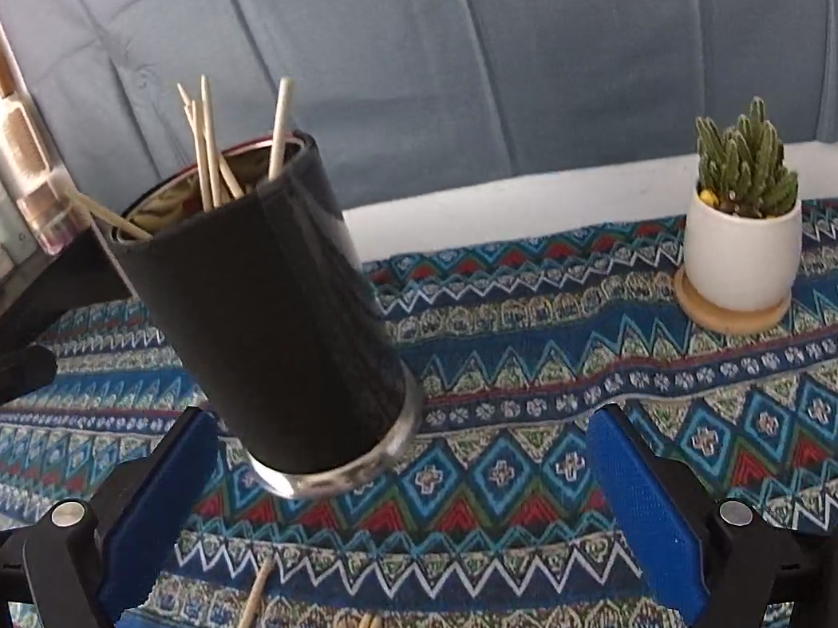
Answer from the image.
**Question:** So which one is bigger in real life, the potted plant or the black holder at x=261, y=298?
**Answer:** black holder

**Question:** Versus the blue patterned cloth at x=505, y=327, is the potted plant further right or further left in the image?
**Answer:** right

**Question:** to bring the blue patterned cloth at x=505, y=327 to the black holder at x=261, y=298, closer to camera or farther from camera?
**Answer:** closer

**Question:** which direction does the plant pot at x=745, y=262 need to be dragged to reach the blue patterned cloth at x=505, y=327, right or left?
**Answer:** left

